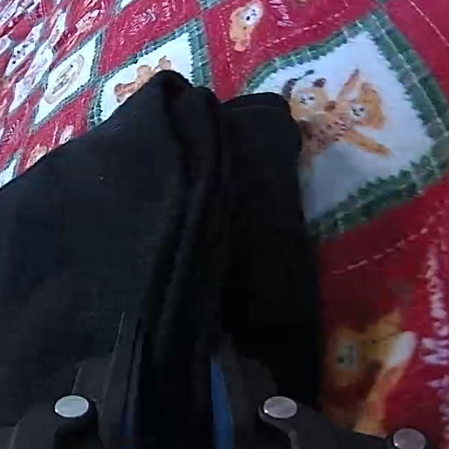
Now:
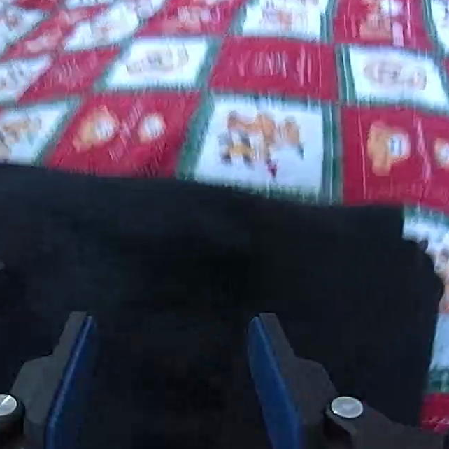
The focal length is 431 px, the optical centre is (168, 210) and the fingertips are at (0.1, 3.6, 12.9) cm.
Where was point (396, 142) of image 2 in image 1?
[250, 12]
